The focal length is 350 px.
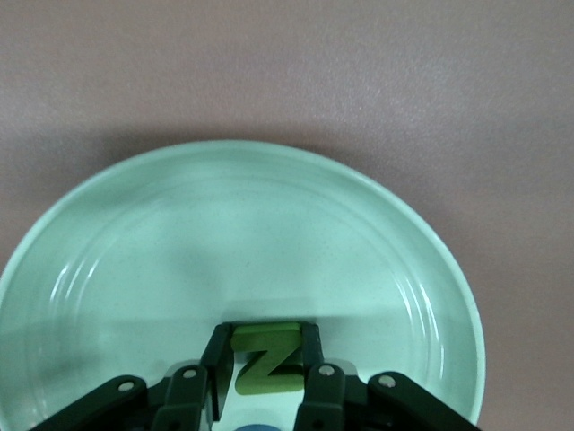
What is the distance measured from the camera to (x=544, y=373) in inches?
6.48

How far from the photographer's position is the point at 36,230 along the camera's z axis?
0.123m

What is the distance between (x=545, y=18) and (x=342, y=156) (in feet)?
0.299

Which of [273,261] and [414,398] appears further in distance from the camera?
[273,261]

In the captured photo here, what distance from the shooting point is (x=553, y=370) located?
6.46 inches

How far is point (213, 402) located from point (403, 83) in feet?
0.459

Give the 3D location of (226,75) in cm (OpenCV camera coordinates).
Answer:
(-2.5, -5.5, 13.6)

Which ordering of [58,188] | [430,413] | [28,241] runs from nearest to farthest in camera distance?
[430,413], [28,241], [58,188]

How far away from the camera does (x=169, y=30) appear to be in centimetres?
13.2

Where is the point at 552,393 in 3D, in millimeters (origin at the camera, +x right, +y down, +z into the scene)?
(128, 86, 167)

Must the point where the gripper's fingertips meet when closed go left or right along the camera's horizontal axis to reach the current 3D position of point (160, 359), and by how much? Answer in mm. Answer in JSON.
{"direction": "left", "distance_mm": 49}

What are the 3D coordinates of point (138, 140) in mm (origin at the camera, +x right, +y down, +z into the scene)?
(-62, -31, 142)

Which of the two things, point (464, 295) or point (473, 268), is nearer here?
point (464, 295)

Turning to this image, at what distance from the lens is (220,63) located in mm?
135

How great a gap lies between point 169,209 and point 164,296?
0.133 feet

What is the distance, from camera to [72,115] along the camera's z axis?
0.458ft

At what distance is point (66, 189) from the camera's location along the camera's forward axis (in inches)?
5.77

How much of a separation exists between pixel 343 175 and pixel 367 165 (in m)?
0.029

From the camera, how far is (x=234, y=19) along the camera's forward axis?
131mm

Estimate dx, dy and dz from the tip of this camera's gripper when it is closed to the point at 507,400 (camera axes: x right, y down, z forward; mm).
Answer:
(117, 30, 4)

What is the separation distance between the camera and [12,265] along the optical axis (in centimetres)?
12.6

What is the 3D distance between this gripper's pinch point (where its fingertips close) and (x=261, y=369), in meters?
0.016

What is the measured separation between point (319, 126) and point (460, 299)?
0.282ft

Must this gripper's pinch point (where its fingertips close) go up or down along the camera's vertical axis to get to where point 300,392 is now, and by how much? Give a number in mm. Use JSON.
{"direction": "down", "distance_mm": 24}

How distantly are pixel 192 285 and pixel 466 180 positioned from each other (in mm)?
126

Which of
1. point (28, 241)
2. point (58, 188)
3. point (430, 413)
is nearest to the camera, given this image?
point (430, 413)
